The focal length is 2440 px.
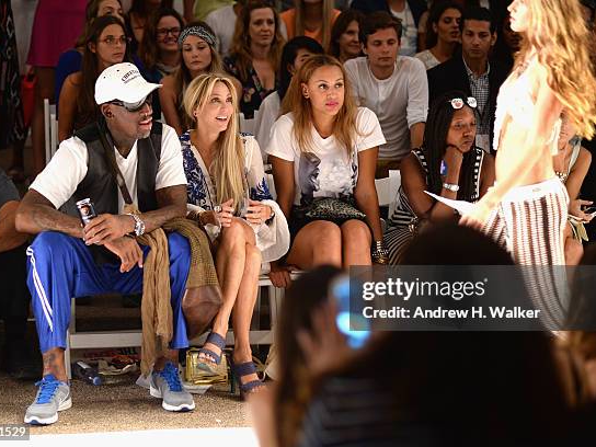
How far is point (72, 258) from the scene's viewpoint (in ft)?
28.4

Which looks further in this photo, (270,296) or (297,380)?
(270,296)

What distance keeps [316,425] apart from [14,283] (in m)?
6.57

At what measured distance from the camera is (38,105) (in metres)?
13.2

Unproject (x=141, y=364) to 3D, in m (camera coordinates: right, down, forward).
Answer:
(-0.57, 0.51, 8.85)

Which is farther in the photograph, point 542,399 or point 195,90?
point 195,90

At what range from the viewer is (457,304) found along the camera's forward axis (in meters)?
3.31

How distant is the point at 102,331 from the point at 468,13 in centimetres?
303

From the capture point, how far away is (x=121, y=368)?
9576mm

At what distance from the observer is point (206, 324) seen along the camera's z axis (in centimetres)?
896

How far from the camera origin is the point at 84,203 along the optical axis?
8654mm

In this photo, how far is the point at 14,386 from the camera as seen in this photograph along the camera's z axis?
30.5ft

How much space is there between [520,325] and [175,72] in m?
8.09

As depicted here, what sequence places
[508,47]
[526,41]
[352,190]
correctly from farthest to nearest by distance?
[508,47] > [352,190] > [526,41]

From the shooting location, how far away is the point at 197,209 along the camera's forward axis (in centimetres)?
955

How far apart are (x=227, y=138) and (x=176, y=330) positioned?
1.10m

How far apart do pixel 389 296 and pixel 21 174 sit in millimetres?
9463

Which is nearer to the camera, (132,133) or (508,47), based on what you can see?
(132,133)

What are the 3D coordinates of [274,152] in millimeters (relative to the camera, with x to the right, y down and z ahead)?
(-96, -289, 9968)

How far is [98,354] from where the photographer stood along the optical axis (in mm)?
10208

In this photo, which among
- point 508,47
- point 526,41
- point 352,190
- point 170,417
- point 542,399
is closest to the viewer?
point 542,399

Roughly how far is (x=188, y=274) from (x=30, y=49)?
4713mm

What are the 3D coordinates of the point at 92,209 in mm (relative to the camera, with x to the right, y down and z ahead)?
(-732, -49, 8685)
